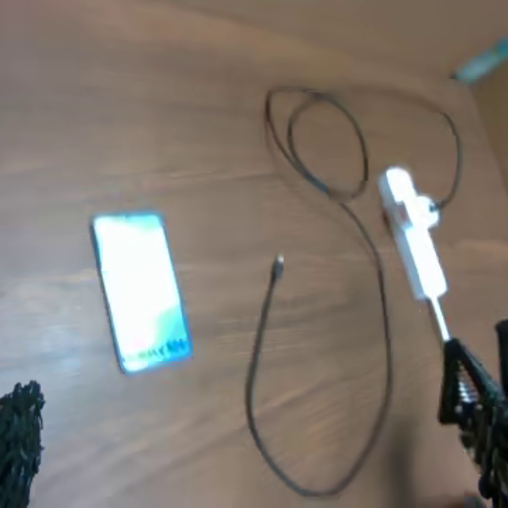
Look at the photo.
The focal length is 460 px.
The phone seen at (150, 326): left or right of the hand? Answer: left
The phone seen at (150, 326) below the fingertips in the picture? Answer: no
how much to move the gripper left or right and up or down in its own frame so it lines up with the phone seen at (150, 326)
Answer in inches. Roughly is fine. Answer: left 5 in; down 8 in
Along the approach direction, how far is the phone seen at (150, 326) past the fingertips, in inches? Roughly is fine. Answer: ~12 in
